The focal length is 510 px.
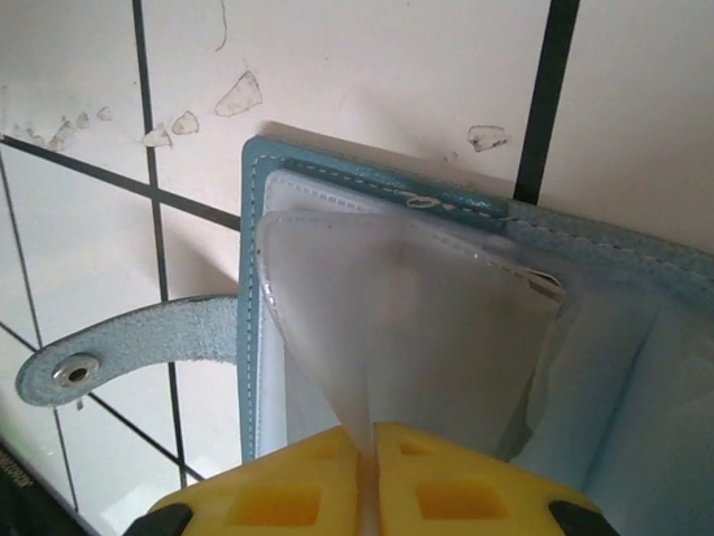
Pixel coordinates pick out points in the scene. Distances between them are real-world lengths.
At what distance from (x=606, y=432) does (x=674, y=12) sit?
6.1cm

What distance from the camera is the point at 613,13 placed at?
66 millimetres

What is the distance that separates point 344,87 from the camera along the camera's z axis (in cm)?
9.4

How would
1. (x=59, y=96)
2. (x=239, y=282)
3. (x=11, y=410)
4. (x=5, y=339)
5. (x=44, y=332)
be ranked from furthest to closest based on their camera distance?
(x=11, y=410) → (x=5, y=339) → (x=44, y=332) → (x=59, y=96) → (x=239, y=282)

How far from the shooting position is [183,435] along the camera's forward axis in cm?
17.5

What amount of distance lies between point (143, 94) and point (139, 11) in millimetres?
19

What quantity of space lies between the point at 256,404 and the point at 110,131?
0.284ft

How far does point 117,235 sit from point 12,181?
0.231ft

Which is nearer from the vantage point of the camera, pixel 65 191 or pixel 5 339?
pixel 65 191

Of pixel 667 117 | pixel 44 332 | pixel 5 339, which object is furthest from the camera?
pixel 5 339

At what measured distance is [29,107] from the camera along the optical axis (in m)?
0.168

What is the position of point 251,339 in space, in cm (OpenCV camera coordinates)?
(-2.7, 1.8, 13.0)

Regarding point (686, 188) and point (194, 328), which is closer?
point (686, 188)

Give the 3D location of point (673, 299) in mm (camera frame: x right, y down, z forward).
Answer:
(44, 4, 71)

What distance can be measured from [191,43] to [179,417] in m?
0.119

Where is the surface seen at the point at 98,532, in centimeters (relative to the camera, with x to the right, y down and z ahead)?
(-13.7, 14.0, 26.9)

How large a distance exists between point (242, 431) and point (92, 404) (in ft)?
0.346

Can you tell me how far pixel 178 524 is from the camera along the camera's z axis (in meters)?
0.058

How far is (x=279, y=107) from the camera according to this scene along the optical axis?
10.5 centimetres

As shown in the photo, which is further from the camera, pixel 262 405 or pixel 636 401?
pixel 262 405

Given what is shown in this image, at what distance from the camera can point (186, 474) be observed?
0.184m

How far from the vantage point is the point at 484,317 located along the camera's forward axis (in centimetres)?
8.6

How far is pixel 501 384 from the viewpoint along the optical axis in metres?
0.088
